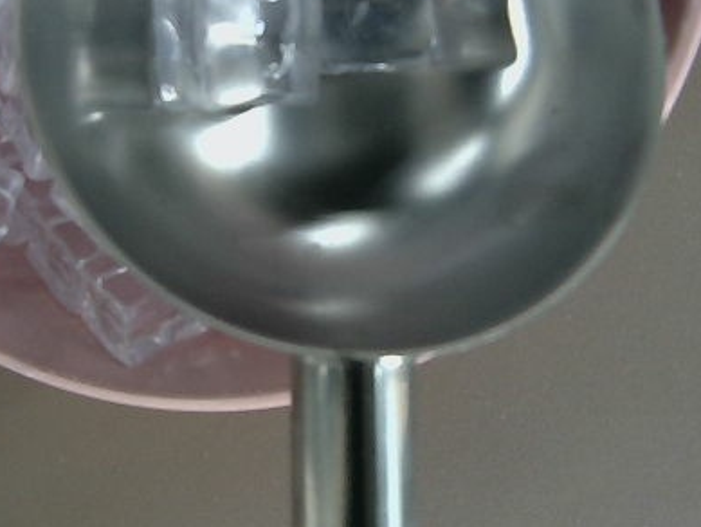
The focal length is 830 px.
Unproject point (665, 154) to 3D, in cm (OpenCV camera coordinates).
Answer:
(10.3, -3.6, 28.3)

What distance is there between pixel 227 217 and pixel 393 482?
4.2 centimetres

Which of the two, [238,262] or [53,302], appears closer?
[238,262]

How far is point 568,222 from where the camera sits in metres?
0.124

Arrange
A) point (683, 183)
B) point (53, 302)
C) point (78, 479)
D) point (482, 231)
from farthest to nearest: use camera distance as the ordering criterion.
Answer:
point (683, 183) > point (78, 479) > point (53, 302) > point (482, 231)

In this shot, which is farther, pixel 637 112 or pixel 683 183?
pixel 683 183

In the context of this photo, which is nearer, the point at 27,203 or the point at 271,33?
the point at 271,33

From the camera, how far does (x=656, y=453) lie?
0.281 m

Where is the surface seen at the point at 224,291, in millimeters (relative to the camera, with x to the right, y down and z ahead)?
(-17, 4, 115)

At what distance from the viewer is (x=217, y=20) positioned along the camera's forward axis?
117mm

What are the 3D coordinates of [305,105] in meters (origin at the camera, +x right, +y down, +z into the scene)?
(-0.006, -0.022, 0.117)

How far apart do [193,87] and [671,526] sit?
0.761 ft

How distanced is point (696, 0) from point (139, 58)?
0.477 feet

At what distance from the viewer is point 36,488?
23.4 cm

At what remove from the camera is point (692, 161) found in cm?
28.5

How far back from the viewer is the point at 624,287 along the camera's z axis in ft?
0.914

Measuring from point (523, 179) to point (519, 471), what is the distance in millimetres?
168

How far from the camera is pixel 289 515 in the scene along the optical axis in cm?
25.2

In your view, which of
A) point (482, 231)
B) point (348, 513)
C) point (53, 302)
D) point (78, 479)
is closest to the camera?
point (348, 513)

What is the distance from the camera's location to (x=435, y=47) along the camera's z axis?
0.117 m

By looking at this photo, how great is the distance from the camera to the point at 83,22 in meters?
0.121

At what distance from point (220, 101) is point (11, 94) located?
0.298ft
